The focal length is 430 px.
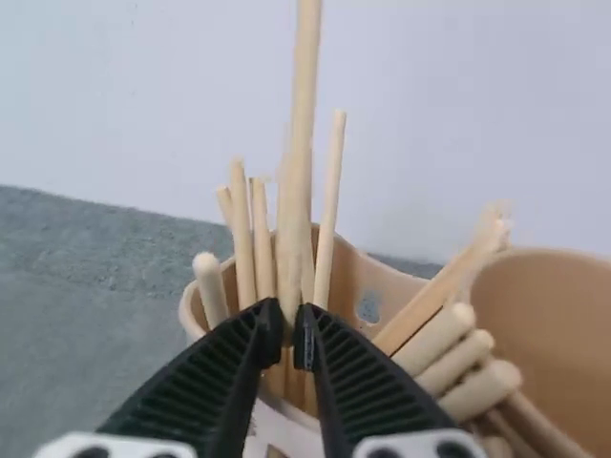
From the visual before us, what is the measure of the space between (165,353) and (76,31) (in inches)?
10.05

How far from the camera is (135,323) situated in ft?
0.961

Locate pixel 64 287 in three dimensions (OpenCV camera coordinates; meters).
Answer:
(-0.178, 0.041, 0.306)

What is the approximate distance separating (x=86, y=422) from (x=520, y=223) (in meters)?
0.373

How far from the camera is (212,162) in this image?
0.396 meters

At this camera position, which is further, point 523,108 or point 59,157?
point 59,157

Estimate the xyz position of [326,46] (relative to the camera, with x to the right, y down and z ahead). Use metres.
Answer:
(0.009, -0.135, 0.318)

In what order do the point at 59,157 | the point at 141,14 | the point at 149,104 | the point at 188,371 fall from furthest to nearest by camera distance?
the point at 59,157
the point at 149,104
the point at 141,14
the point at 188,371

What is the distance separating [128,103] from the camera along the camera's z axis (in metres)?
0.367

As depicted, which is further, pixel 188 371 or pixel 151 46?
pixel 151 46

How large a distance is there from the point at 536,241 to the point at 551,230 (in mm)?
17

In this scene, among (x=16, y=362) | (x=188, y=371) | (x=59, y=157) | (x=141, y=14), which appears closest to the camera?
(x=188, y=371)

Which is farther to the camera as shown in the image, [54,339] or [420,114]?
[420,114]

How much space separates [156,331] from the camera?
291 mm

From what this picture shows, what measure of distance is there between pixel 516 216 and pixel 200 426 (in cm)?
38.0

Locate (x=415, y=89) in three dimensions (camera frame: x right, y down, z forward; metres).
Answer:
(0.077, -0.107, 0.330)

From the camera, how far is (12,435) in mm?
230

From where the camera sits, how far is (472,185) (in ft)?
1.247

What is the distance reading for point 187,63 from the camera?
0.340 meters

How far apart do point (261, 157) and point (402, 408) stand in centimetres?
32.6

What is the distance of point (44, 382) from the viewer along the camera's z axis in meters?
0.254

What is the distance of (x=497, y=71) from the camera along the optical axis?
314 millimetres

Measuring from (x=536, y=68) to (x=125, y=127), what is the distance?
33.5cm
